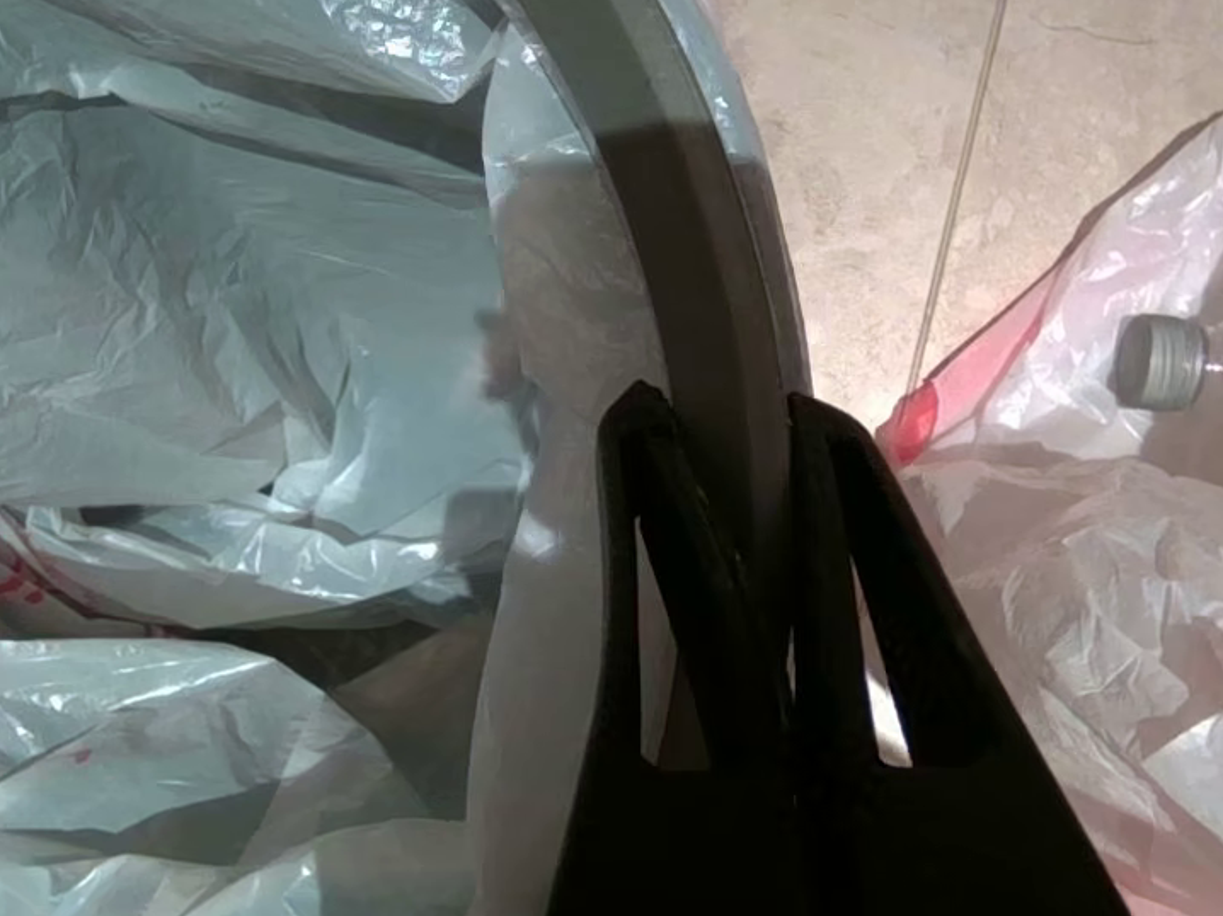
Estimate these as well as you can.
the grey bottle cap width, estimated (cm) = 2.4
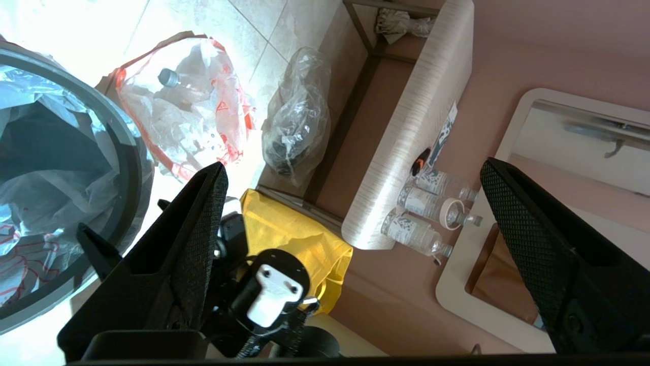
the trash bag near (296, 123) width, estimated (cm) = 18.4
